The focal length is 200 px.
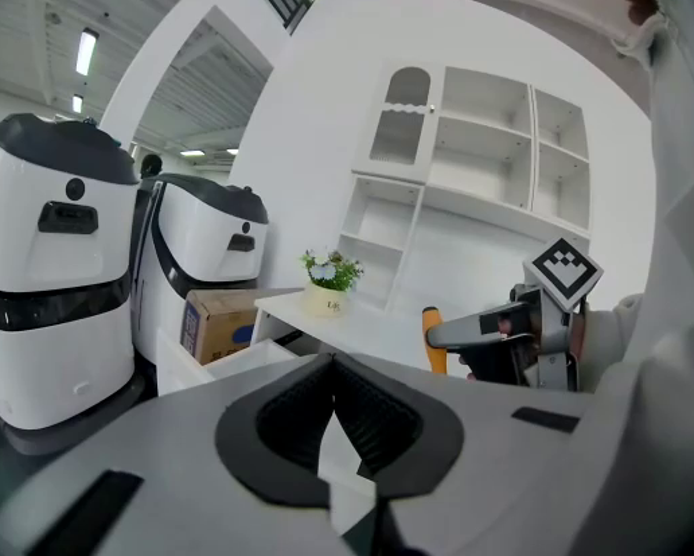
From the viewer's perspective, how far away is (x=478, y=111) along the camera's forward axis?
0.77 metres

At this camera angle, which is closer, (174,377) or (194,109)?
(174,377)

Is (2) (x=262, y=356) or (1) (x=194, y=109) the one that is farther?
(1) (x=194, y=109)

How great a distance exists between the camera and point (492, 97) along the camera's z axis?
0.66m

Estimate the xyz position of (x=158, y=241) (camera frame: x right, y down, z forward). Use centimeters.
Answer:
(-74.5, -12.6, 60.3)

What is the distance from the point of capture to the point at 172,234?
60.8 centimetres

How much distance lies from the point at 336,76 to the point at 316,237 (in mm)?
1153

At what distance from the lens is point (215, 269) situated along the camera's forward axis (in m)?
0.72

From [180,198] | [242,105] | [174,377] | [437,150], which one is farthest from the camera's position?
[242,105]

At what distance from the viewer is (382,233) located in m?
0.98

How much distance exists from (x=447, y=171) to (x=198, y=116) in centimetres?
423.5

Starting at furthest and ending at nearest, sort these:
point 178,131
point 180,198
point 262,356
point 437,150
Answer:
point 178,131, point 437,150, point 180,198, point 262,356

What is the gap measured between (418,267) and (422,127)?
609 millimetres

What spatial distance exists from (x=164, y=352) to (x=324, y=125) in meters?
1.33

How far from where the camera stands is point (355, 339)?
1.527 feet

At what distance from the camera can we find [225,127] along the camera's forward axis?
9.044 ft

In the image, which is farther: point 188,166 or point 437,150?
point 188,166

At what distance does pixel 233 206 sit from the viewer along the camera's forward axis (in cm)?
72.6

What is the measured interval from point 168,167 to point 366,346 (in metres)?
6.82

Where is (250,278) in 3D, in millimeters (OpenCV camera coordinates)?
(-484, 6, 959)

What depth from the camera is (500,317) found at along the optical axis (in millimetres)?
173

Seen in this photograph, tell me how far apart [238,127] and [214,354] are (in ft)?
12.87

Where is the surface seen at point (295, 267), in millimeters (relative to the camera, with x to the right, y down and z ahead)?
(-298, -60, 1139)
